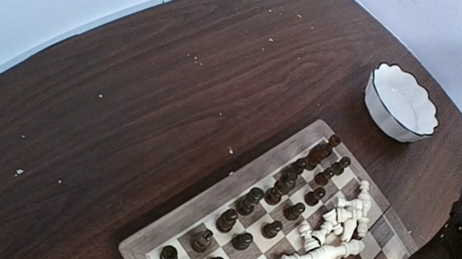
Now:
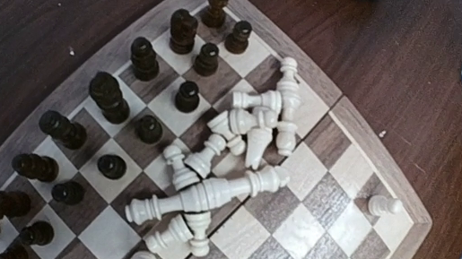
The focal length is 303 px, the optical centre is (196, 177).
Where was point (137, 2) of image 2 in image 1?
[273, 128]
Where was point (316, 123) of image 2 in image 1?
[376, 220]
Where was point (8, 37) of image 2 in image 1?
[181, 125]
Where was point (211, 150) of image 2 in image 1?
[325, 229]
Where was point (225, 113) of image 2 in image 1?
[334, 209]
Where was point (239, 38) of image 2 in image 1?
[342, 166]
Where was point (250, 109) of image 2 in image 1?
[346, 208]
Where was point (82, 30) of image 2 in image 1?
[237, 137]
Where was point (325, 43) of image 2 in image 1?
[378, 172]
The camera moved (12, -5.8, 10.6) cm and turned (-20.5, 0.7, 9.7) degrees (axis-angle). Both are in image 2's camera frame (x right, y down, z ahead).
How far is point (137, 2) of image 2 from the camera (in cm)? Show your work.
Same point in image 1: (273, 128)
Lens distortion: too large to triangulate
Estimated depth ≈ 22.0 cm
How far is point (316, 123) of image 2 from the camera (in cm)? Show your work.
Same point in image 1: (376, 220)
Lens distortion: too large to triangulate
Estimated depth ≈ 20.0 cm
